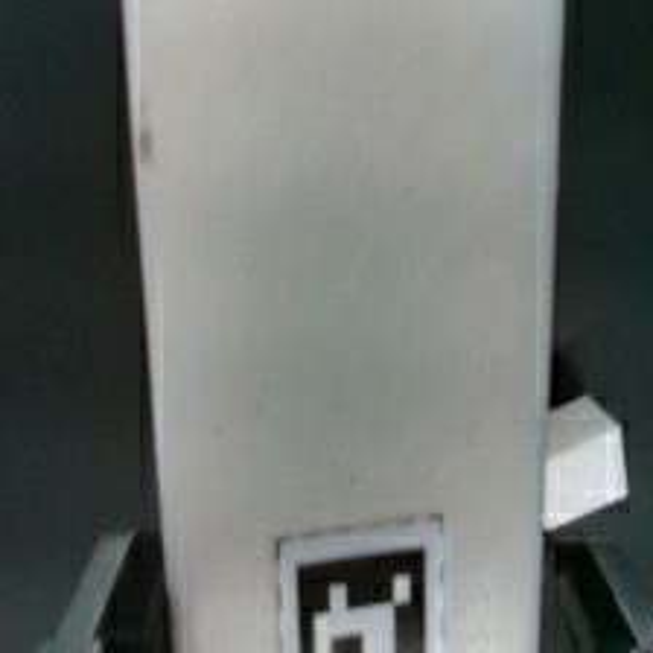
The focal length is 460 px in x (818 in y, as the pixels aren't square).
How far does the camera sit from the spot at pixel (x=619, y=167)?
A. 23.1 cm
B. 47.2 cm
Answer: A
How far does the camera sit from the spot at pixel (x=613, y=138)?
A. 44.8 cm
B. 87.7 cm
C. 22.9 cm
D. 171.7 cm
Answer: C
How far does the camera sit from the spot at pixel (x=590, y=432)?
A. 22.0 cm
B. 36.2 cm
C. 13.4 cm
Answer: A
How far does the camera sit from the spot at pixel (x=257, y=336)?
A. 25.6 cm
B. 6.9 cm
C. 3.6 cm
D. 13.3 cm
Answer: B
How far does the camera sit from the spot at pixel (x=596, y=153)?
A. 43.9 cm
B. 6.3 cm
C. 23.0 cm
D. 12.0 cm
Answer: C
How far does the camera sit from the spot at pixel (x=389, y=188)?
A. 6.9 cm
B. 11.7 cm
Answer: A
